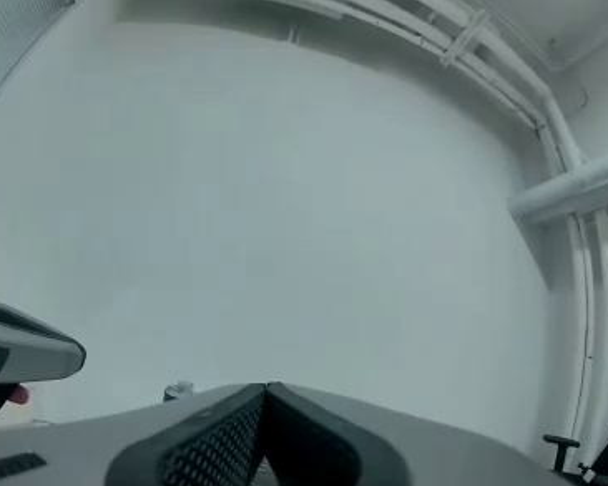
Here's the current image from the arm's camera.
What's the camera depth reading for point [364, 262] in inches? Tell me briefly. Depth: 41.1 in.
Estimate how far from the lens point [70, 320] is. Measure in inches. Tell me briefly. Looks like 24.9 in.
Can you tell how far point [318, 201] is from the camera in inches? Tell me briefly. It's 41.5 in away.
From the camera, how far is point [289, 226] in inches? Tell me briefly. The depth is 38.8 in.
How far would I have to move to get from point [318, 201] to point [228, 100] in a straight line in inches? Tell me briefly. They're about 25.2 in apart.
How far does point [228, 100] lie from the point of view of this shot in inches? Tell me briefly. Around 41.8 in.
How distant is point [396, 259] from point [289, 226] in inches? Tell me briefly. Straight line: 19.6 in.
